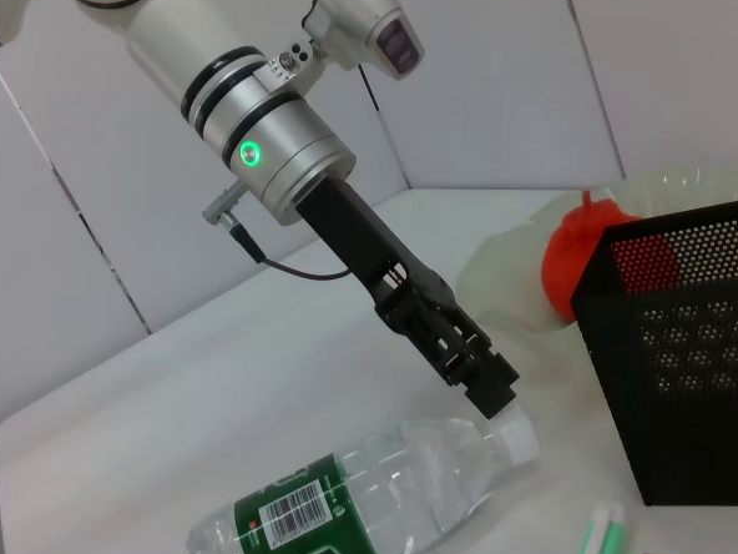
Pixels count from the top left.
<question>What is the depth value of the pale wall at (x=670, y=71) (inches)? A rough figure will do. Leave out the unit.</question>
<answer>24</answer>
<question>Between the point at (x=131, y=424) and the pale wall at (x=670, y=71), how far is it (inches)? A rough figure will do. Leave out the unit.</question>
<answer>22</answer>
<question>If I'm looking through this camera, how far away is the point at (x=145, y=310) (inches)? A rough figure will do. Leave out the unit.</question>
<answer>37</answer>
